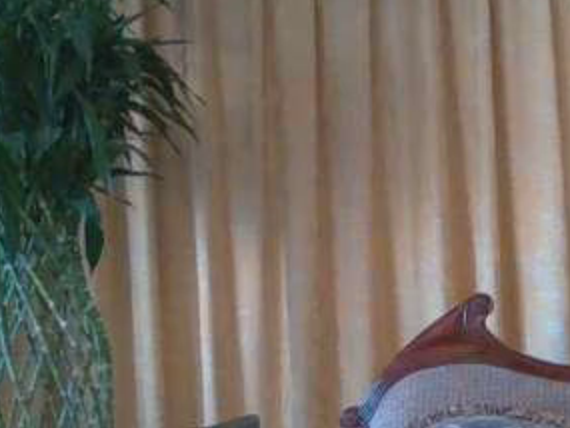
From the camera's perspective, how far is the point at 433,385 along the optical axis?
1.766 meters

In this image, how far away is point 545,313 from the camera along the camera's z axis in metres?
2.272

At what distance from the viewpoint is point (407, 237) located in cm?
238.9

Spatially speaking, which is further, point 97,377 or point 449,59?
point 449,59

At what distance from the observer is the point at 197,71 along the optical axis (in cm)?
256.3

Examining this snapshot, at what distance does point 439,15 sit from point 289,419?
1333 millimetres

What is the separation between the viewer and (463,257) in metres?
2.343

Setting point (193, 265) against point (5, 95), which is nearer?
point (5, 95)

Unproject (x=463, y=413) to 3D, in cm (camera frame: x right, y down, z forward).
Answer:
(37.0, 41.6, 159.4)

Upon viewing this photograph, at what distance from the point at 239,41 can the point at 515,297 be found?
3.832 feet

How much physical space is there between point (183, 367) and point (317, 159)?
0.781 metres

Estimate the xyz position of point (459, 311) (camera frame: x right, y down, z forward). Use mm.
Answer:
(416, 232, 1839)

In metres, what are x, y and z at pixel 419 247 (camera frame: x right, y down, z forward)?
(0.411, 0.101, 2.379)

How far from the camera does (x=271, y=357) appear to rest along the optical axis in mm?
2491

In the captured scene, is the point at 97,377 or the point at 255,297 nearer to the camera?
the point at 97,377

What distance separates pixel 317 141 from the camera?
246.7cm

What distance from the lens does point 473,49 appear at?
235.5 centimetres

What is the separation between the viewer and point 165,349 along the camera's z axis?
2.559 metres

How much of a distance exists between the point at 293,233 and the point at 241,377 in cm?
48.2

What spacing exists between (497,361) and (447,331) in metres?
0.137

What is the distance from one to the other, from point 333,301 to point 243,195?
0.435 m
